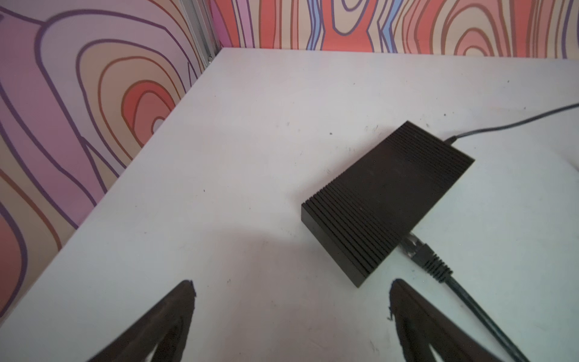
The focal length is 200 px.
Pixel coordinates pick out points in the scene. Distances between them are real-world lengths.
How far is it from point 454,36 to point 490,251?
13.40 inches

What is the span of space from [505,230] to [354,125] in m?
0.162

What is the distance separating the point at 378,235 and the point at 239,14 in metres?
0.432

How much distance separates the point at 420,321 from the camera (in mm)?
73

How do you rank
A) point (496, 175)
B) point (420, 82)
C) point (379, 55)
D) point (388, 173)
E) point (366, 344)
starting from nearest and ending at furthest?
point (366, 344), point (388, 173), point (496, 175), point (420, 82), point (379, 55)

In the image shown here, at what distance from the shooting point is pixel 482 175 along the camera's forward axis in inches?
7.70

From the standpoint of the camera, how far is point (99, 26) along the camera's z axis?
24.8 centimetres

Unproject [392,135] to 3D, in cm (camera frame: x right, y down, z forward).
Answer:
(9.9, -3.8, 19.8)

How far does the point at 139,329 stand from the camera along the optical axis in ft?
0.209

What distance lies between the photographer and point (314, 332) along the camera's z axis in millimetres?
137

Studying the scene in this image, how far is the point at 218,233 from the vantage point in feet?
0.595

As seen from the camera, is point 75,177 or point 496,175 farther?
point 75,177

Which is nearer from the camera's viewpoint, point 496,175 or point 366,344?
point 366,344

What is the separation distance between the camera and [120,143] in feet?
0.936

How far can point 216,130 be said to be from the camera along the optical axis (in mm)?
259

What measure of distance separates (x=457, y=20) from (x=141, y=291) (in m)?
0.517

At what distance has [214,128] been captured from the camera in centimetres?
26.2

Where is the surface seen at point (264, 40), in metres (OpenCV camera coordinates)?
(-0.055, -0.254, 0.402)

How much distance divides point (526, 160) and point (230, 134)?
12.48 inches

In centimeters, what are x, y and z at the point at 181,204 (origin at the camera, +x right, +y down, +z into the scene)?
(-11.0, 2.5, 20.2)

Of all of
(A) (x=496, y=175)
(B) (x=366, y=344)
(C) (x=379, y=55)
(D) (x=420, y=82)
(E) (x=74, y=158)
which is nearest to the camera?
(B) (x=366, y=344)

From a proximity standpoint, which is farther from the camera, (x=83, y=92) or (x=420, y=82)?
(x=420, y=82)

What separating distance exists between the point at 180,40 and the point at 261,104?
0.225 m
